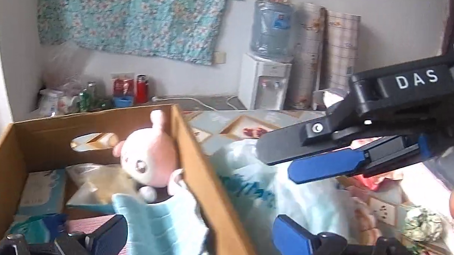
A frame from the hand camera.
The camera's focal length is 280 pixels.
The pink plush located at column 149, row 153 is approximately 9 cm in width.
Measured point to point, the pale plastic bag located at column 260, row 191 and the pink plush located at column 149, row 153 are 17 cm apart.
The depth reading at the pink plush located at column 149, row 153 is 41 cm.
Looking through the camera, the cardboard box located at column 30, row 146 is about 44 cm away.
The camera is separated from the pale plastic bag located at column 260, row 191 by 33 cm.
